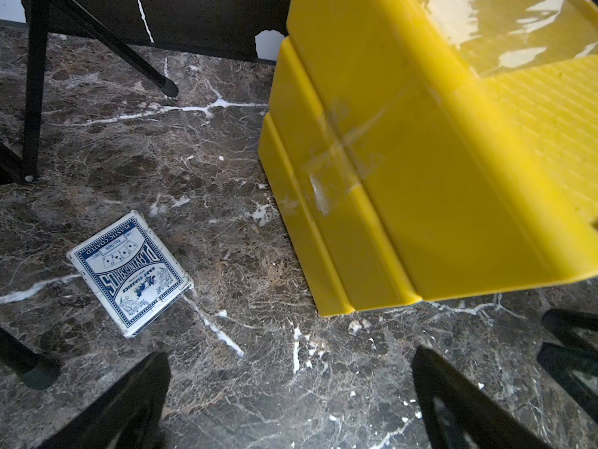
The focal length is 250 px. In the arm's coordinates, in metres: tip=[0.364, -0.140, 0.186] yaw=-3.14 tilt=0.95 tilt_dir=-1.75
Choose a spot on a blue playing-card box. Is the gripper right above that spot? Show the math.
Blue playing-card box: pixel (130, 278)
Where the gripper would land: (244, 354)
Error right in the image ≈ -0.108 m
Error up in the image ≈ 0.058 m
Image right, in the arm's axes = (cos(yaw), sin(yaw)) = (cos(-3.14), sin(-3.14)) = (-1.000, -0.002)
Image up, in the arm's axes = (-sin(yaw), cos(yaw)) = (0.002, -1.000)
Move = error right * image right + error up * image up = -0.108 * (-1.000, -0.002) + 0.058 * (0.002, -1.000) = (0.108, -0.058) m
Target = tip + move = (0.364, -0.140) + (0.108, -0.058) = (0.472, -0.198) m
Length of the move = sqrt(0.108^2 + (-0.058)^2) = 0.123 m
Lined up (within 0.02 m)? 0.123 >= 0.02, so no
